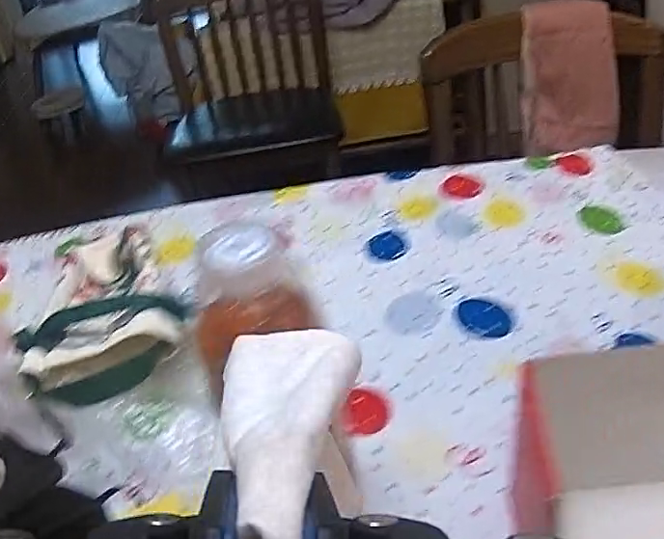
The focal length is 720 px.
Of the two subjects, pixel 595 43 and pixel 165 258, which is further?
pixel 595 43

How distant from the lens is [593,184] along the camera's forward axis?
25.96 inches

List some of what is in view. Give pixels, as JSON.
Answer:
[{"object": "smooth white cloth", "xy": [282, 425]}]

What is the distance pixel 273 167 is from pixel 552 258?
108.2 centimetres

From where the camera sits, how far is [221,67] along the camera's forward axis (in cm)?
185.1

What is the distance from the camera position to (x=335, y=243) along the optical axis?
63.3 cm

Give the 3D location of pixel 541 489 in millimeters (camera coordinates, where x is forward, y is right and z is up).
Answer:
(288, 91, -92)

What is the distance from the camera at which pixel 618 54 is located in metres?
1.069

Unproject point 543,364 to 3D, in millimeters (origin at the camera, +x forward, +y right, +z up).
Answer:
(334, 102, -45)

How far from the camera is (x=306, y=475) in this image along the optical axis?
0.135 meters

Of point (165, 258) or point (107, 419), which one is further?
point (165, 258)

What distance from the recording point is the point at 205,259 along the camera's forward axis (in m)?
0.315

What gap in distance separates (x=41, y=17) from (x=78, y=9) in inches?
8.15

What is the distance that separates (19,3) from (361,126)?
343.1 centimetres

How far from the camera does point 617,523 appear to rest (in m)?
0.360

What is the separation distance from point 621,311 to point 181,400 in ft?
1.074

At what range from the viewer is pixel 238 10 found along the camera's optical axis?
1.780m

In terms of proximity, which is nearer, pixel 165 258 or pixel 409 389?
pixel 409 389
